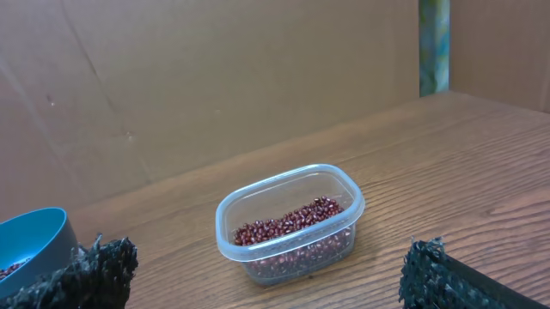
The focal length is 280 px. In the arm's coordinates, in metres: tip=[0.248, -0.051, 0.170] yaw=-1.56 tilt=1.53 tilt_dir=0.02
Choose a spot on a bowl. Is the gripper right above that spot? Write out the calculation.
Bowl: pixel (284, 257)
Where the gripper would land: below the picture
Gap right in the picture ≈ -0.025 m
Gap up in the picture ≈ 0.130 m
Picture right, in the arm's axes = (cos(yaw), sin(yaw)) = (cos(-1.56), sin(-1.56)) = (0.011, -1.000)
Picture up, in the arm's axes = (-sin(yaw), cos(yaw)) = (1.000, 0.011)
Move = gap right * picture right + gap up * picture up = -0.025 * (0.011, -1.000) + 0.130 * (1.000, 0.011) = (0.130, 0.026) m
Target = tip + move = (0.248, -0.051) + (0.130, 0.026) = (0.378, -0.025) m
Distance to move = sqrt(0.130^2 + 0.026^2) = 0.133 m
Lined up (within 0.02 m)? 0.133 >= 0.02, so no
